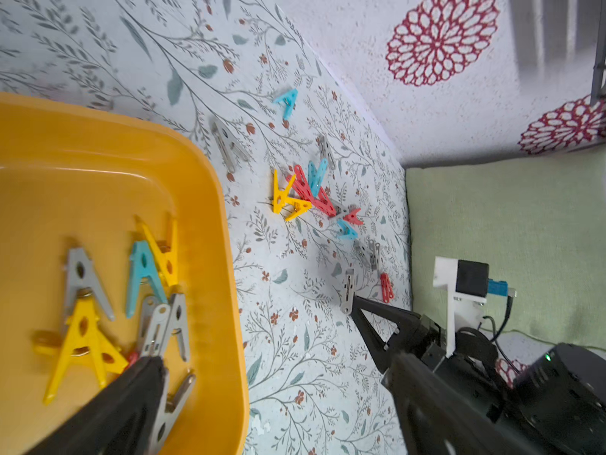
the yellow clothespin seen at (281, 200) from gripper fingertips	252 mm
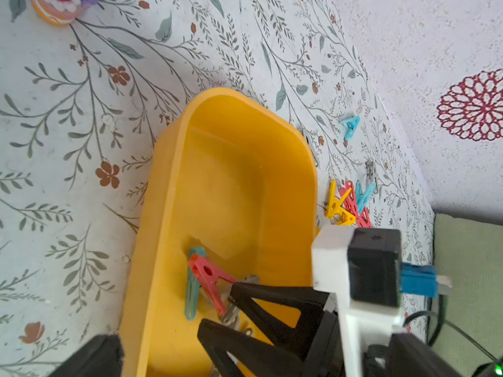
the teal clothespin seen at (192, 293) from gripper fingertips	172 mm
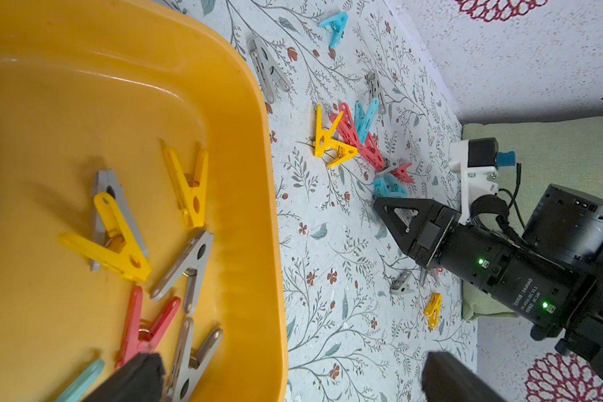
the teal clothespin seen at (336, 22) from gripper fingertips	385 mm
